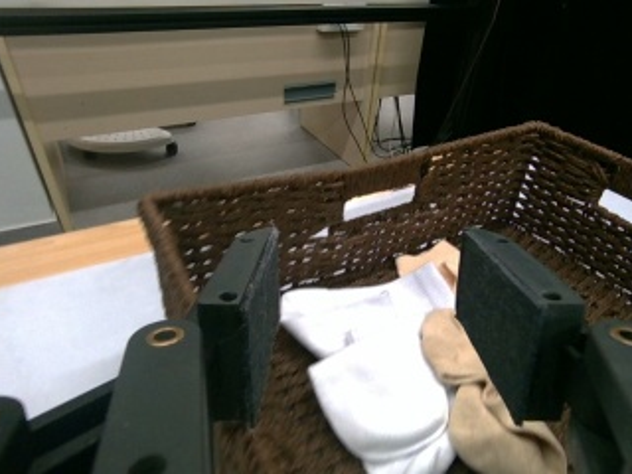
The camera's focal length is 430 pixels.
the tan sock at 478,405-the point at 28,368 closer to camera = tan sock at 478,405
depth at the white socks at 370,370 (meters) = 0.274
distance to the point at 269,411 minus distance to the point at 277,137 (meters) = -1.851
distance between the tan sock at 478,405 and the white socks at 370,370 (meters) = 0.067
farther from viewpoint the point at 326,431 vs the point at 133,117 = point at 133,117
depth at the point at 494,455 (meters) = 0.240
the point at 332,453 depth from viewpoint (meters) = 0.256
